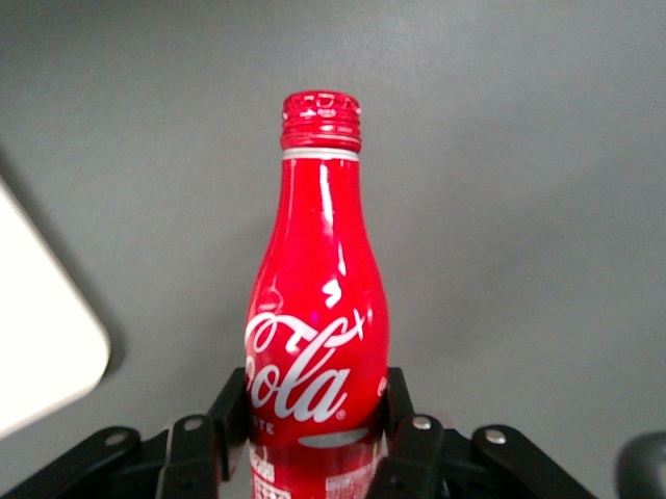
Where along the depth axis is the bottle at pixel column 316, row 301, counting from the camera?
=> 0.120m
how far away is the spot at column 379, row 178 from the camera in this shot
=> 0.309m
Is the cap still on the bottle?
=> Yes, it is on.
Work out how far the spot at column 237, row 295 is from the camera's viewpoint.
=> 0.313m
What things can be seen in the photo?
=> Bottle, black gripper, white object, grey surface
what is distance of the spot at column 186, row 251 to the camera
=> 0.303m
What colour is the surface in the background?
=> The background surface is grey.
